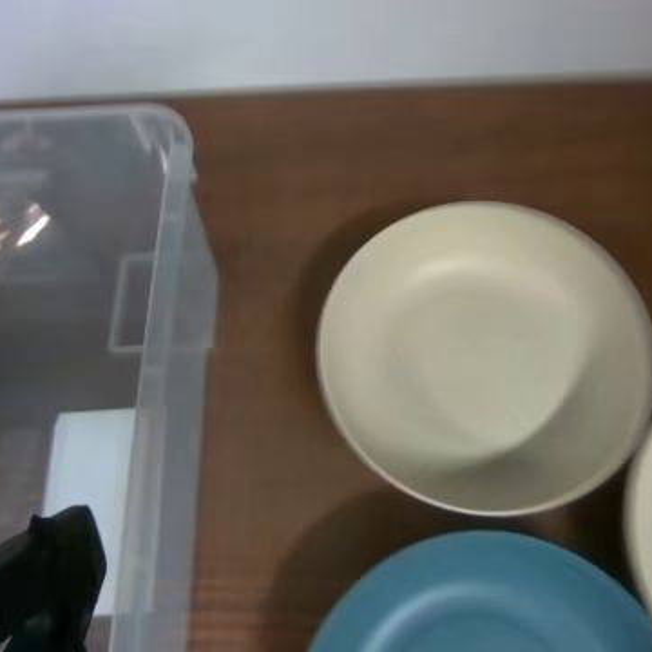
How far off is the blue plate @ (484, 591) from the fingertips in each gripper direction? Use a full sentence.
In the tool frame, the blue plate is offset from the fingertips by 5.7 cm to the right, 20.9 cm down and 17.2 cm forward.
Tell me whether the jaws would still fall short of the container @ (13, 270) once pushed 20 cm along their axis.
yes
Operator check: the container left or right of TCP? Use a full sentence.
To grasp the container, the jaws have to slide left.
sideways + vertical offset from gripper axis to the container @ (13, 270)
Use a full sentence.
The alignment correction needed for the container @ (13, 270) in the gripper frame is 27.6 cm to the left and 7.2 cm down.
